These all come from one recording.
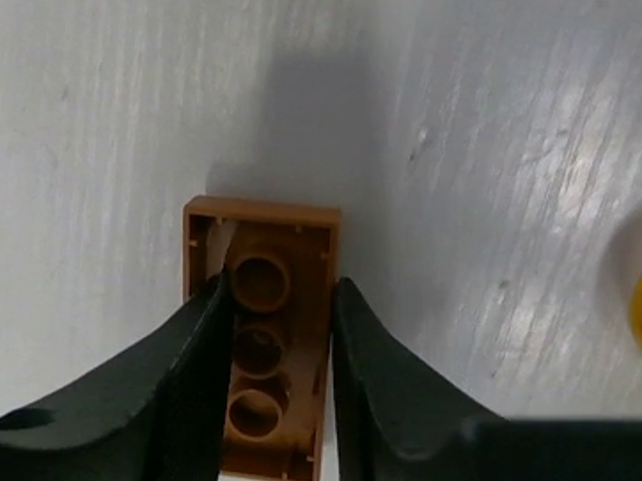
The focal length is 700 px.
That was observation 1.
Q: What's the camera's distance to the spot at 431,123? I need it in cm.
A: 14.0 cm
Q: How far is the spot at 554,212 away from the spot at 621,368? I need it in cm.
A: 3.9 cm
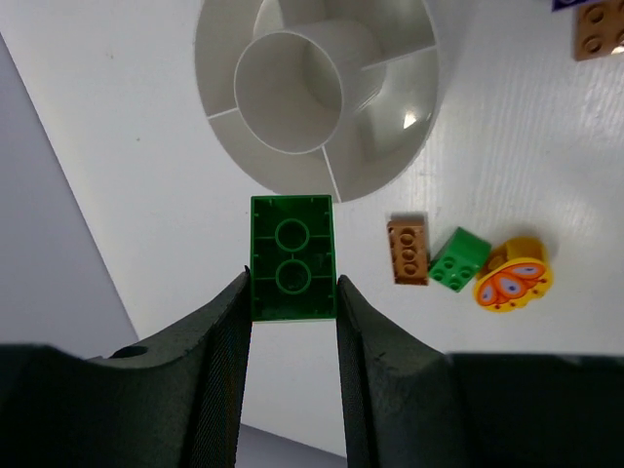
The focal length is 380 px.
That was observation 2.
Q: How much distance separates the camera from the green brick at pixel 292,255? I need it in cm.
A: 14.5 cm
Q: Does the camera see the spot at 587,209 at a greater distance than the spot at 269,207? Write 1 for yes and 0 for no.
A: 1
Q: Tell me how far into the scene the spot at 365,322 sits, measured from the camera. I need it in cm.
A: 9.7 cm
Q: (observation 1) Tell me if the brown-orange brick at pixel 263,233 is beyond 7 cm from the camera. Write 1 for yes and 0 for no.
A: 1
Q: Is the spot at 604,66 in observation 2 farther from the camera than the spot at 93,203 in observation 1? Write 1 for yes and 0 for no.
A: 1
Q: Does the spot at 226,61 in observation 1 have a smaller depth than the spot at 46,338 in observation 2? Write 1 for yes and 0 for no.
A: 1
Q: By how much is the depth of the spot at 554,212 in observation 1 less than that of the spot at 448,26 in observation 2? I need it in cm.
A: 11.0 cm
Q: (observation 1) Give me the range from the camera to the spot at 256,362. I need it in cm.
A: 14.8 cm
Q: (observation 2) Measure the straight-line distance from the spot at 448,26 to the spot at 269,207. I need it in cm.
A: 19.7 cm
